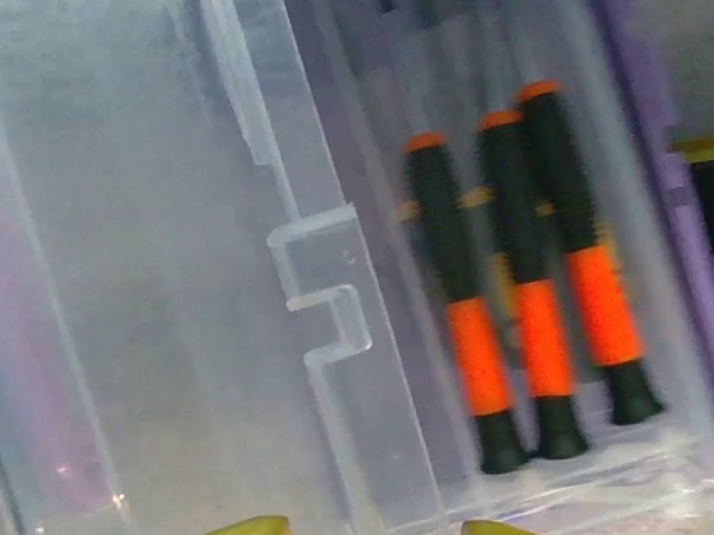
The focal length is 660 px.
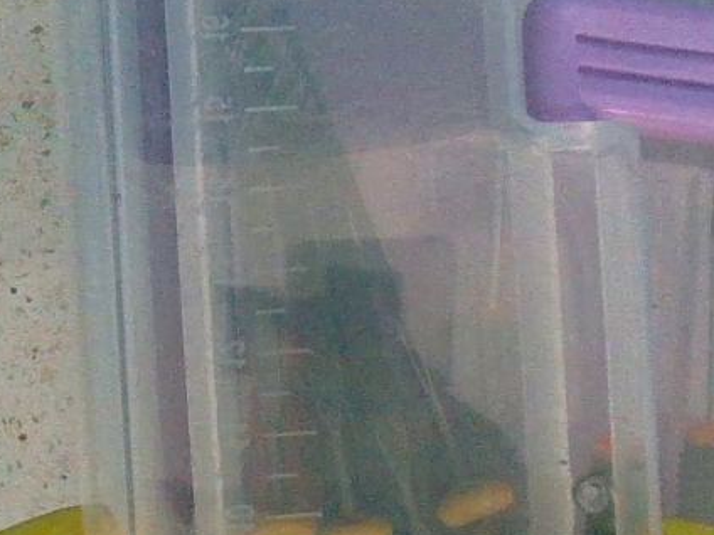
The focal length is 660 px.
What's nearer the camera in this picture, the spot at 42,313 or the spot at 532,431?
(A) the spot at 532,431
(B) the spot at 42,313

(A) the spot at 532,431

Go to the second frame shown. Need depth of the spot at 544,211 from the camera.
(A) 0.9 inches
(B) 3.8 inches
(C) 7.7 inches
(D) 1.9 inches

(B) 3.8 inches

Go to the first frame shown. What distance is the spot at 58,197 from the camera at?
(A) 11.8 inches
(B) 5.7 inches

(A) 11.8 inches

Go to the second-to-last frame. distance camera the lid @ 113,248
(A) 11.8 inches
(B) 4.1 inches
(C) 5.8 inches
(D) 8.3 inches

(A) 11.8 inches

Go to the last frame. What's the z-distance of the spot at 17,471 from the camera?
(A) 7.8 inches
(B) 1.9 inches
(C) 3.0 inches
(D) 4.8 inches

(A) 7.8 inches

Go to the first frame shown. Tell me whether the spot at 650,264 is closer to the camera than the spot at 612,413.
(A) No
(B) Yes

(A) No

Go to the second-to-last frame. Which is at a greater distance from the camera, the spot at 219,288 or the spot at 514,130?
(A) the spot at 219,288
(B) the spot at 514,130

(A) the spot at 219,288

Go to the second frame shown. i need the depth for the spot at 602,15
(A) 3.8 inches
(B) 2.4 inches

(A) 3.8 inches

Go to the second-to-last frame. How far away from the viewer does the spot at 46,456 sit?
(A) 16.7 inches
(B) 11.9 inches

(B) 11.9 inches

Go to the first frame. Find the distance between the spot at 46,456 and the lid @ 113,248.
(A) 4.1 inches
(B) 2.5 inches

(A) 4.1 inches

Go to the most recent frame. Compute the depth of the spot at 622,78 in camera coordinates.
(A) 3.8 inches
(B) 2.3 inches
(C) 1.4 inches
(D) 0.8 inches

(A) 3.8 inches

